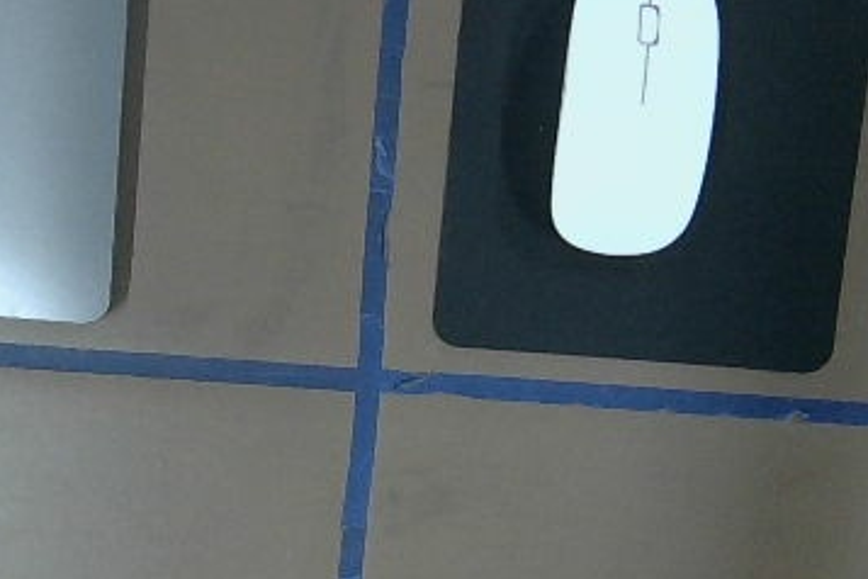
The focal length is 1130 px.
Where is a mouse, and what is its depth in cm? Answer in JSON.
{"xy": [640, 76], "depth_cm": 42.6}
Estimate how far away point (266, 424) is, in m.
0.465
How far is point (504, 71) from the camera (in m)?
0.449
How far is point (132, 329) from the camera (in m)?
0.459
